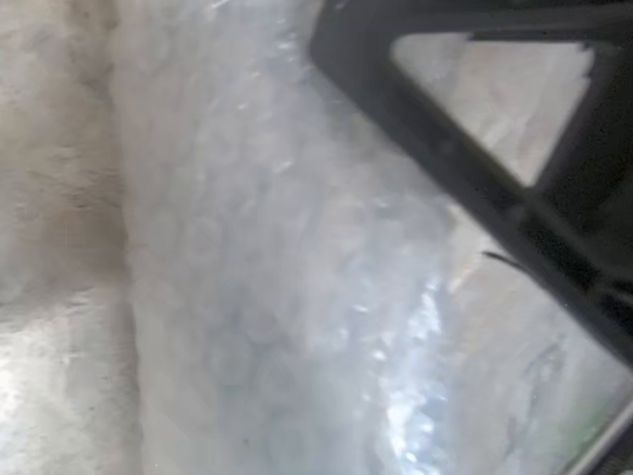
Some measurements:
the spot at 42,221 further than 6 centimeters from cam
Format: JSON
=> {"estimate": true}
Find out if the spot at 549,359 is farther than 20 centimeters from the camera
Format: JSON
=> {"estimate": true}
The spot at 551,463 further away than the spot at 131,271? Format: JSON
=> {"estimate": true}
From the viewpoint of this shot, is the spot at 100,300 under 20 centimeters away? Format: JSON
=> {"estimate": true}
